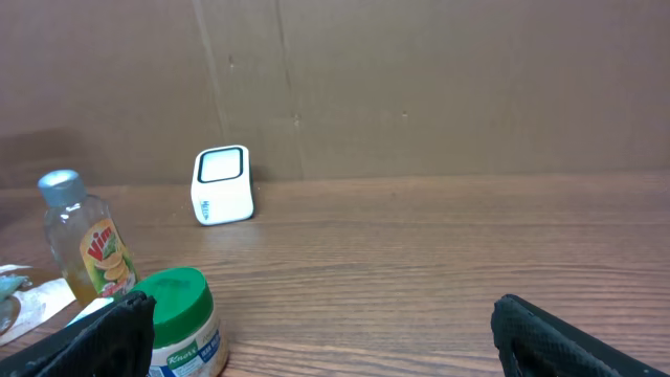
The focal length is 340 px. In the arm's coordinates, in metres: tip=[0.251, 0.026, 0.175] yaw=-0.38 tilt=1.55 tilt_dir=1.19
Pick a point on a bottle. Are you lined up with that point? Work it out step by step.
Bottle: pixel (89, 250)
Where the gripper would land if lowered vertically: below the picture
Gap right in the picture: about -0.244 m
Gap up in the picture: about 0.192 m
Picture right, in the arm's axes = (cos(yaw), sin(yaw)) = (cos(-0.38), sin(-0.38)) = (0.929, -0.371)
Picture up, in the arm's axes = (-sin(yaw), cos(yaw)) = (0.371, 0.929)
Move = gap right * picture right + gap up * picture up = -0.244 * (0.929, -0.371) + 0.192 * (0.371, 0.929) = (-0.155, 0.269) m
New position = tip + move = (0.251, 0.026) + (-0.155, 0.269) = (0.096, 0.295) m
Distance to move = sqrt((-0.155)^2 + 0.269^2) = 0.310 m
Lined up (within 0.02 m)? 0.310 >= 0.02, so no
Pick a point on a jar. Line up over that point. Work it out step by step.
Jar: pixel (190, 354)
Where the gripper would land if lowered vertically: below the picture
Gap right in the picture: about -0.123 m
Gap up in the picture: about 0.107 m
Picture right, in the arm's axes = (cos(yaw), sin(yaw)) = (cos(-0.38), sin(-0.38)) = (0.929, -0.371)
Picture up, in the arm's axes = (-sin(yaw), cos(yaw)) = (0.371, 0.929)
Move = gap right * picture right + gap up * picture up = -0.123 * (0.929, -0.371) + 0.107 * (0.371, 0.929) = (-0.075, 0.145) m
New position = tip + move = (0.251, 0.026) + (-0.075, 0.145) = (0.176, 0.171) m
Distance to move = sqrt((-0.075)^2 + 0.145^2) = 0.163 m
Lined up before the move (within 0.02 m)? 0.163 >= 0.02, so no
